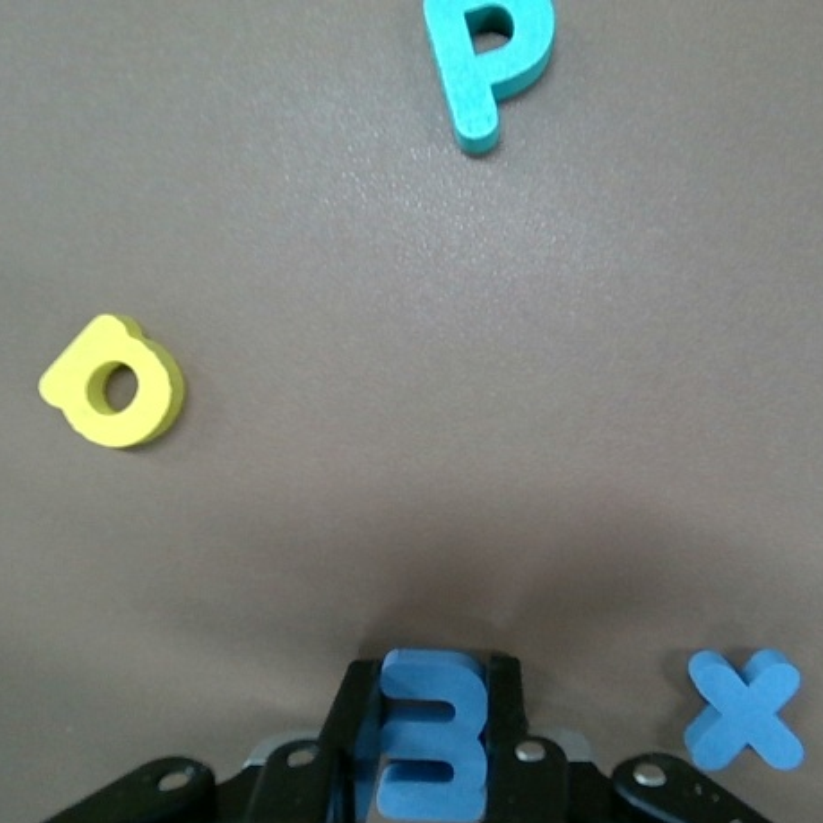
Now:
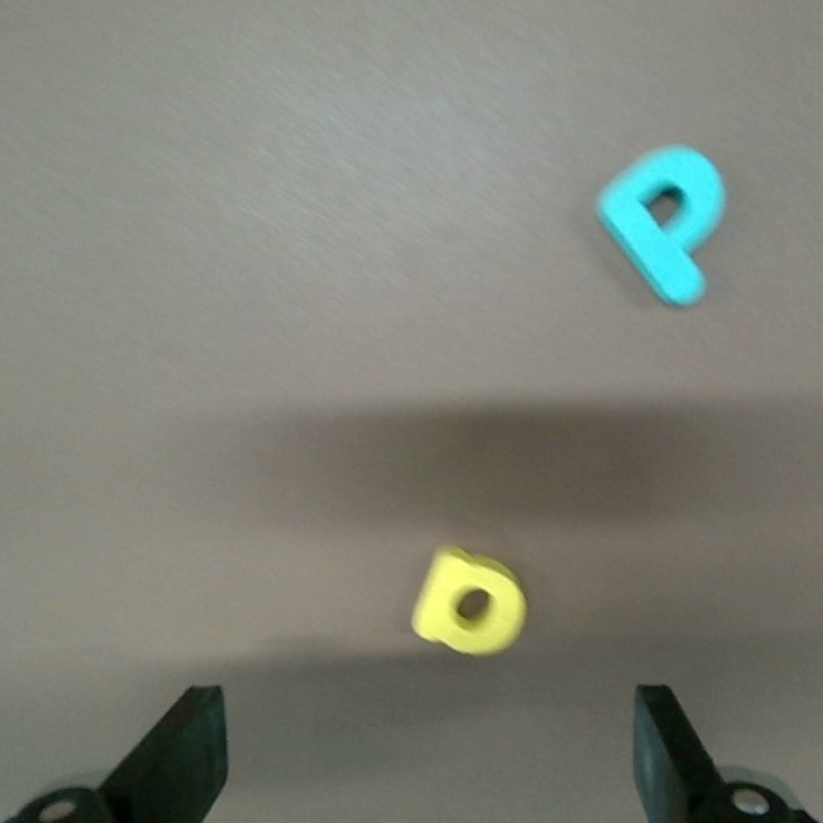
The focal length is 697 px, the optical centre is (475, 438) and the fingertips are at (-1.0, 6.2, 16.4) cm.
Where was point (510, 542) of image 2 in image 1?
[196, 343]
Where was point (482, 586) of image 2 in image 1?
[133, 368]
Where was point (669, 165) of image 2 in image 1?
out of view
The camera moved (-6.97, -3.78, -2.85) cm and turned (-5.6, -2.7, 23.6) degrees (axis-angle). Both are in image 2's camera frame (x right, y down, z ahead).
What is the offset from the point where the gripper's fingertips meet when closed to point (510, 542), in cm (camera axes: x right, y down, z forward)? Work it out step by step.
Same point in image 1: (196, 343)
Lens distortion: small
Corrected for the turn = (196, 343) rotated by (5.6, 2.7, -23.6) degrees = (202, 390)
Shift in x = 202 - 510 = -308 px
Pixels from centre = 202 - 475 = -273 px
Depth = (focal length * move right - pixels from centre * move ahead) / shift = (697 * (-6.97) - (-273) * (-2.85)) / (-308) = (-4858.09 - 778.05) / (-308) = -5636.14 / (-308) = 18.3 cm
Right of the camera = (x - centre x) * depth / focal length = (510 - 475) * 18.3 / 697 = 0.9 cm
Down from the camera = (y - centre y) * depth / focal length = (542 - 438) * 18.3 / 697 = 2.7 cm
From the fingertips = (right, down, depth) - fingertips = (0.9, 2.7, 18.3) - (-1.0, 6.2, 16.4) = (1.9, -3.5, 1.9) cm
If I closed now, would that point be between the fingertips? no
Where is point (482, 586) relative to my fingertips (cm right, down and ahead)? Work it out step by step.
Same point in image 1: (133, 368)
Lens distortion: small
Corrected for the turn = (133, 368) rotated by (5.6, 2.7, -23.6) degrees = (158, 437)
Shift in x = 158 - 482 = -324 px
Pixels from centre = 158 - 475 = -317 px
Depth = (focal length * move right - pixels from centre * move ahead) / shift = (697 * (-6.97) - (-317) * (-2.85)) / (-324) = (-4858.09 - 903.45) / (-324) = -5761.54 / (-324) = 17.8 cm
Right of the camera = (x - centre x) * depth / focal length = (482 - 475) * 17.8 / 697 = 0.2 cm
Down from the camera = (y - centre y) * depth / focal length = (586 - 438) * 17.8 / 697 = 3.8 cm
From the fingertips = (right, down, depth) - fingertips = (0.2, 3.8, 17.8) - (-1.0, 6.2, 16.4) = (1.2, -2.4, 1.4) cm
If I closed now, would that point be between the fingertips? no
